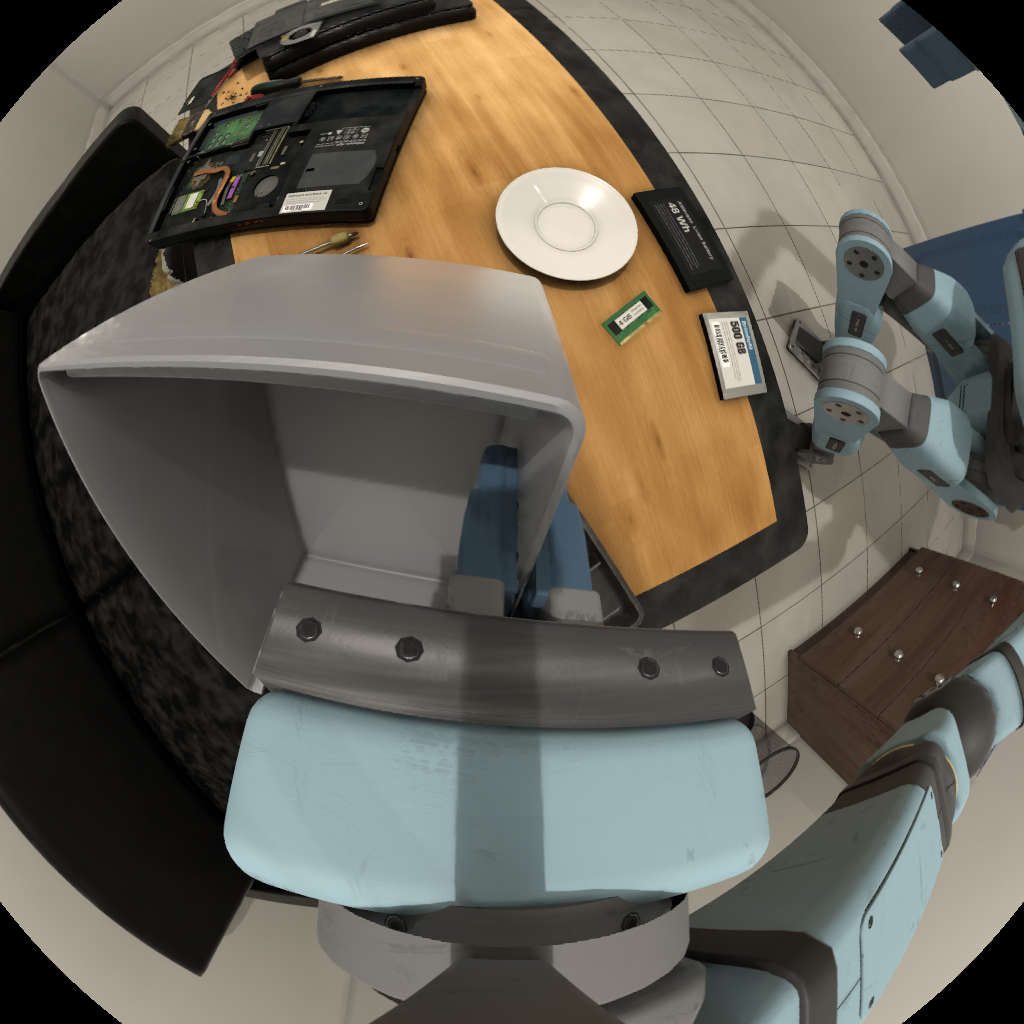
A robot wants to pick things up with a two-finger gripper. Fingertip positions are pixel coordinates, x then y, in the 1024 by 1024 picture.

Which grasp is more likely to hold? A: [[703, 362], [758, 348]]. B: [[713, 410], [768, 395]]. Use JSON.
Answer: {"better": "A", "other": "slips"}

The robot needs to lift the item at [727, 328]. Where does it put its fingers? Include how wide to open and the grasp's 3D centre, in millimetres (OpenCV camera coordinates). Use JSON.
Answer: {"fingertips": [[703, 359], [760, 354]], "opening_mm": 89, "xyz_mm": [252, -176, 367]}

